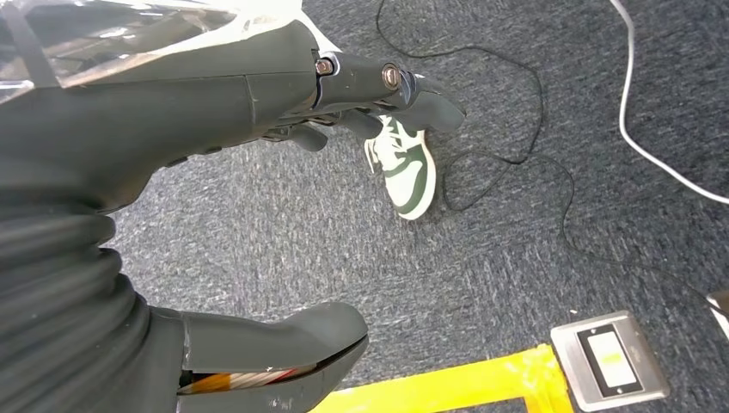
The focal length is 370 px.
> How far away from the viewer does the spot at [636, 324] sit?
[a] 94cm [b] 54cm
b
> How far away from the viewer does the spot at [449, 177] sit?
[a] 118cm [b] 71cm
b
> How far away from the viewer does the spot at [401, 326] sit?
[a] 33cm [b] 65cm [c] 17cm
b
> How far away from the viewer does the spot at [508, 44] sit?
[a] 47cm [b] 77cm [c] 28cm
b
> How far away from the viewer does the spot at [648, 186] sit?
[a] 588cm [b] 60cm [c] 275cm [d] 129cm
b
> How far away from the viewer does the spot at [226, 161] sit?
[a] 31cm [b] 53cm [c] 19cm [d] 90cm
d
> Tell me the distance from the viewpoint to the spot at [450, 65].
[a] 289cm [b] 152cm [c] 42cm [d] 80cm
d
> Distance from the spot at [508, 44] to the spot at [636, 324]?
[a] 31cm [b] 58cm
b
